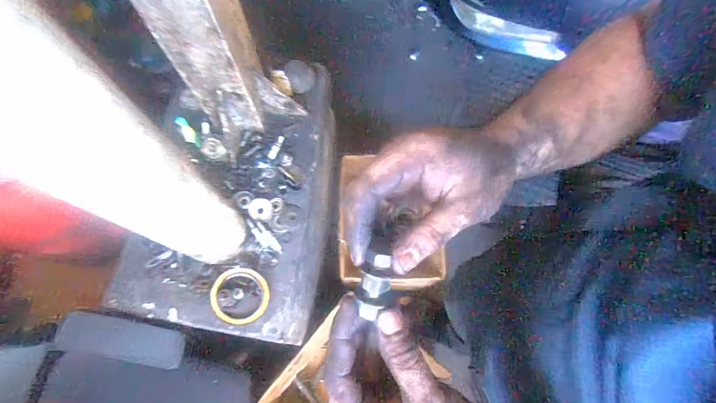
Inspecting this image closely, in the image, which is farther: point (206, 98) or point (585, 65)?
point (206, 98)

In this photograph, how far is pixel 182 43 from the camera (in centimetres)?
57.2

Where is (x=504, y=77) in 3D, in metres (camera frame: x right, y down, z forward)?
(0.439, -0.370, 1.160)

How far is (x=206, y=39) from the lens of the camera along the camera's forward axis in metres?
0.559

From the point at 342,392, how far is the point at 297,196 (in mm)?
588

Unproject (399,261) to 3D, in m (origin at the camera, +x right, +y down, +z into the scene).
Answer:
(0.024, 0.036, 0.228)

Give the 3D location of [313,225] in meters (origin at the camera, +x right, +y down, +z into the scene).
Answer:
(-0.094, 0.051, 0.812)

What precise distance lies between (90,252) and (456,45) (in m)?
1.009

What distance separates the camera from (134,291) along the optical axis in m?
0.719

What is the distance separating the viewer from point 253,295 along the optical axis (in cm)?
70.2

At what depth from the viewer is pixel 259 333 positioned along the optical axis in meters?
0.712

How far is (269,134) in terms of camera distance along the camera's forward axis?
0.810m

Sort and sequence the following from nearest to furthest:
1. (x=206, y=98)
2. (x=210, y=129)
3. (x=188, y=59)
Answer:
(x=188, y=59) < (x=206, y=98) < (x=210, y=129)

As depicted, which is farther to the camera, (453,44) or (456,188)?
(453,44)

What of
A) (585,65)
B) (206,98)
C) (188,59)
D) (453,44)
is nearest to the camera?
(585,65)

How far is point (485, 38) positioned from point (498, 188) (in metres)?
0.969

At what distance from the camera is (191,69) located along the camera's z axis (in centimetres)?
62.9

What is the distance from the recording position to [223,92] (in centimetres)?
68.1

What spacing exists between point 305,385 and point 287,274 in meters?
0.590

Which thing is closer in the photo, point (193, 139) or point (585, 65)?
point (585, 65)

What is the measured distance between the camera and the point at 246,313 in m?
0.695

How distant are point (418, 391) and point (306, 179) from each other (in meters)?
0.622

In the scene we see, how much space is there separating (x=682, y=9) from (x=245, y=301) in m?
1.137
